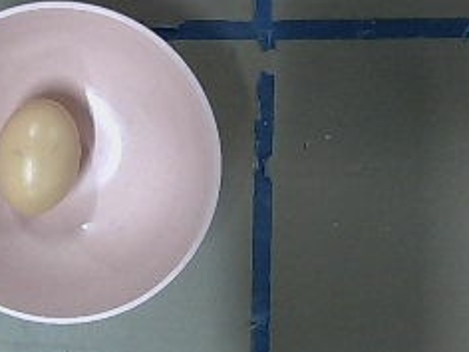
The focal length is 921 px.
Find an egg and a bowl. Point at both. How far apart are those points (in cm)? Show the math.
Egg: pixel (34, 151), depth ≈ 44.5 cm
Bowl: pixel (138, 212), depth ≈ 47.0 cm
Gap across the image ≈ 5.8 cm
Depth gap = 47.0 − 44.5 = 2.5 cm
Straight-line distance = √(gap across the image² + depth gap²) = √(5.8² + 2.5²) = 6.3 cm
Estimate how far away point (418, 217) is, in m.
0.487
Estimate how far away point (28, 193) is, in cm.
44.8
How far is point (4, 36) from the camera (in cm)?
43.5
